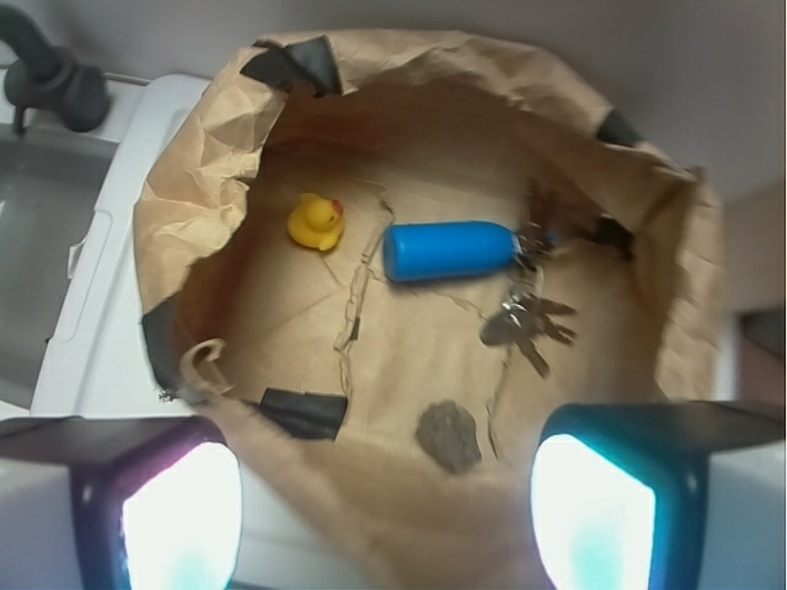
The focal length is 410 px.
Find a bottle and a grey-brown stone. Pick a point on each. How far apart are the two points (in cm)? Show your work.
Bottle: pixel (451, 248), depth ≈ 23.4 cm
Grey-brown stone: pixel (449, 436), depth ≈ 23.9 cm
Gap across the image ≈ 11.1 cm
Depth gap = 23.9 - 23.4 = 0.5 cm
Distance = sqrt(gap across the image^2 + depth gap^2) = sqrt(11.1^2 + 0.5^2) = 11.1 cm
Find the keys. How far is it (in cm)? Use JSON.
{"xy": [528, 320], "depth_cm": 26.0}
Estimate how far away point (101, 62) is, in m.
0.263
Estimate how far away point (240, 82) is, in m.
0.148
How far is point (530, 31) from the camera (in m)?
0.191
